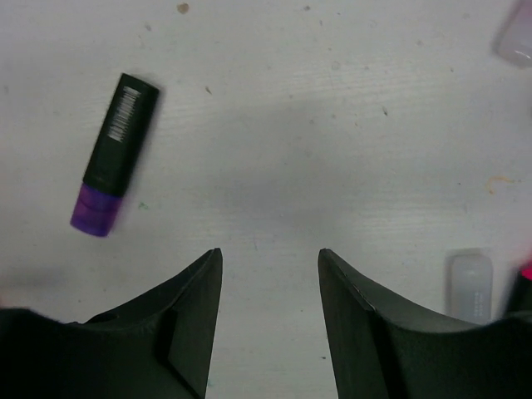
the purple cap lateral offset relative to the gripper: left by 11.1 centimetres
the purple cap approach depth from the jaw tips: 4.9 centimetres
